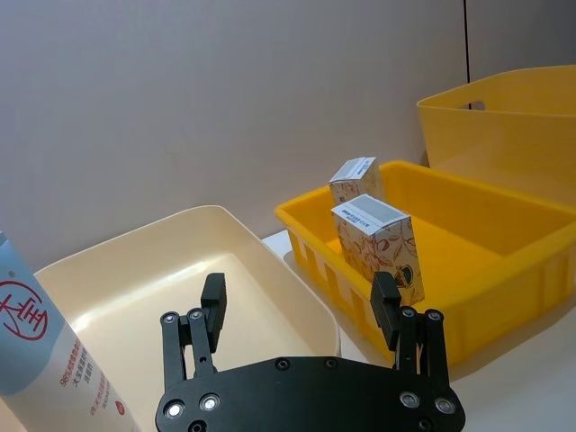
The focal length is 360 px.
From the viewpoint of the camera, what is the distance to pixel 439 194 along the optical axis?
1.283 ft

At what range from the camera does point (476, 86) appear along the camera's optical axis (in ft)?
1.786

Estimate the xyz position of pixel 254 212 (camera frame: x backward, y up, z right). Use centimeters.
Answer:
(-50.4, 0.7, -4.7)

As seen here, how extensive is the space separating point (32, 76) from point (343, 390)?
425 millimetres

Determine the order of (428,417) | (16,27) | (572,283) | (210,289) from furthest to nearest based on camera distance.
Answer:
(16,27) → (572,283) → (210,289) → (428,417)

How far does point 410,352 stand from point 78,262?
412mm

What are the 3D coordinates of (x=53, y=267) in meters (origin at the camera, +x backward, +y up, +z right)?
(-0.413, -0.059, -0.275)

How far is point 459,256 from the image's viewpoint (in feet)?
1.171

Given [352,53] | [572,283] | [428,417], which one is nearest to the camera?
[428,417]

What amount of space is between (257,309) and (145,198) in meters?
0.205

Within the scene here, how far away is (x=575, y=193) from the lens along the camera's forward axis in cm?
34.0

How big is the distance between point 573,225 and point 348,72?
338 millimetres

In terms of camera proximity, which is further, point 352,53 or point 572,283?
point 352,53

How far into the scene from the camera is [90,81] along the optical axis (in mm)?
382

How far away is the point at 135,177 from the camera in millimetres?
431

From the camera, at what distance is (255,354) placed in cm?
31.4

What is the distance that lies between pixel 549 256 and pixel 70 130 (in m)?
0.458

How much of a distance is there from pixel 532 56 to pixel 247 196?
21.35 inches

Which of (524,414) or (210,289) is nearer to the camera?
(210,289)

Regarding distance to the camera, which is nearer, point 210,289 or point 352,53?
point 210,289

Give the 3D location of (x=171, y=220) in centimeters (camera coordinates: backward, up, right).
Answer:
(-45.5, -0.4, -14.9)

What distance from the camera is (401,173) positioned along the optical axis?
0.442 meters

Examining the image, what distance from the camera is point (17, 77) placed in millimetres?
358
